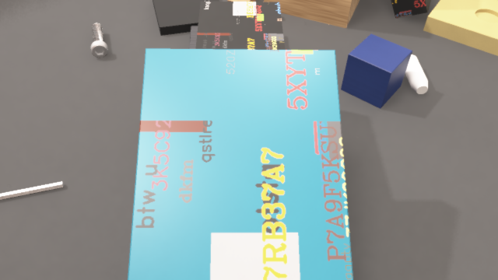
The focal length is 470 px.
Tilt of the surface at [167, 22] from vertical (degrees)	89 deg
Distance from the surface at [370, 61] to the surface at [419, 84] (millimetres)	46mm
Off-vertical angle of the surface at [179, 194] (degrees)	66 deg
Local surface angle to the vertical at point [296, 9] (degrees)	0 deg
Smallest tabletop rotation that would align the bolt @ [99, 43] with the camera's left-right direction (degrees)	74 deg
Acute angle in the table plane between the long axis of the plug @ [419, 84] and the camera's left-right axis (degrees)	88 deg
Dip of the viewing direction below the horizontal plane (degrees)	46 deg
